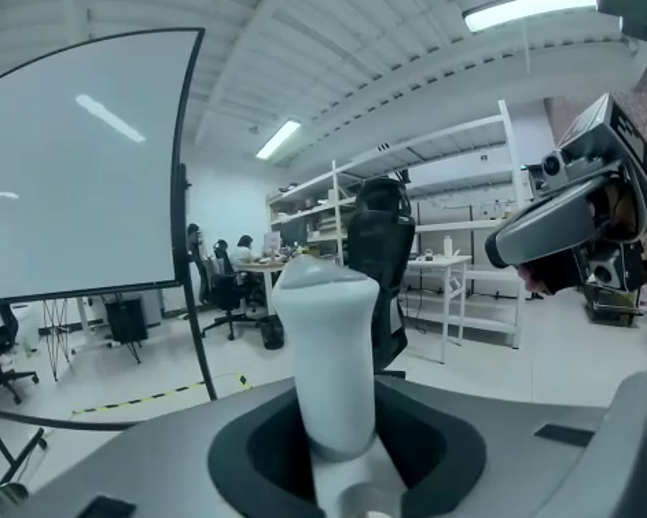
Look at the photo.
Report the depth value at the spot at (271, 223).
390.6 cm
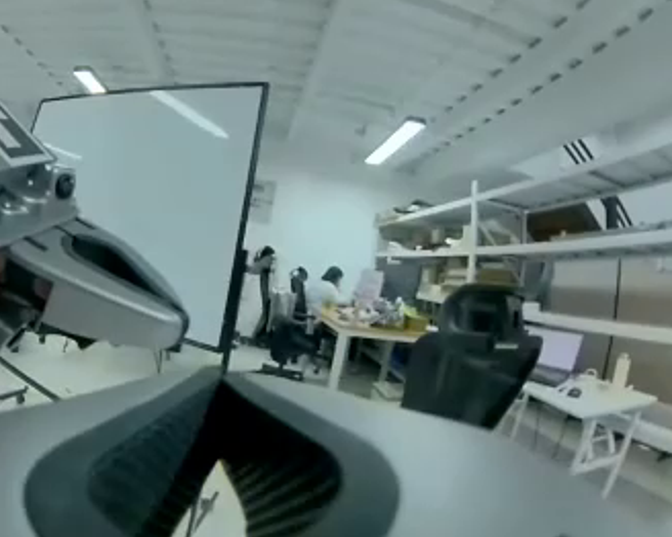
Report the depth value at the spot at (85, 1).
128.1 cm
